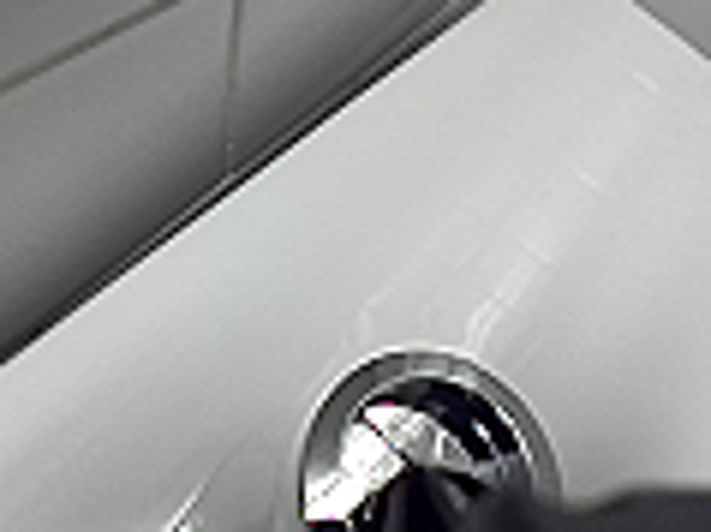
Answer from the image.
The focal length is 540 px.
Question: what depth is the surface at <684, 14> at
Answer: 259 mm.

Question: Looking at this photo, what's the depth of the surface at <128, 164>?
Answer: 138 mm.

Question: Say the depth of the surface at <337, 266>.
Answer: 156 mm.

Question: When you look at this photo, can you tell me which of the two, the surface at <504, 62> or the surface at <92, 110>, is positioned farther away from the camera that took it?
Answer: The surface at <504, 62>.

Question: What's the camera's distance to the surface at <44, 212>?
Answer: 122 mm.

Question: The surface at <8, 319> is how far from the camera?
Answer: 134 mm.

